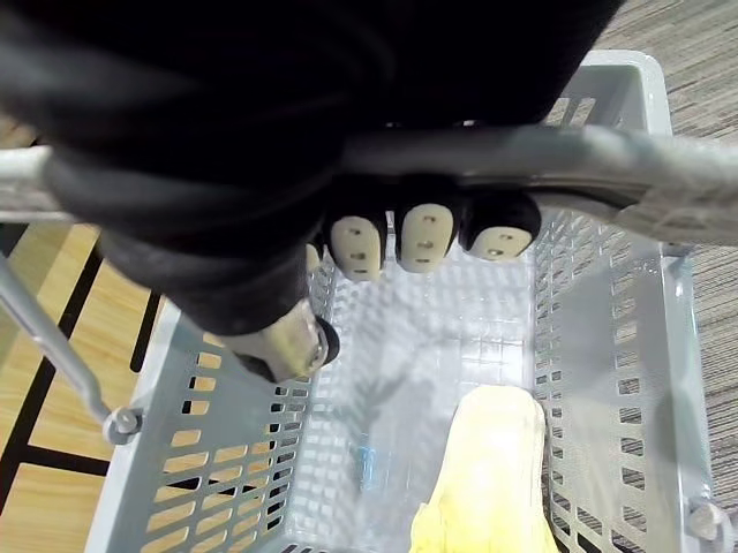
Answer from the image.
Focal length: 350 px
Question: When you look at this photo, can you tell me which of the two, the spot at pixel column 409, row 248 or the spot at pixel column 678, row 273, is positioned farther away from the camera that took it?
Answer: the spot at pixel column 678, row 273

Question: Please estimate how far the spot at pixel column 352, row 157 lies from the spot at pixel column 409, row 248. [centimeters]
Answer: 2.9 cm

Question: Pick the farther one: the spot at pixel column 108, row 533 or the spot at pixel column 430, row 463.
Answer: the spot at pixel column 430, row 463

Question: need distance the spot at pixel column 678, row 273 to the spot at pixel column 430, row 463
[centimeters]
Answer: 23.2 cm

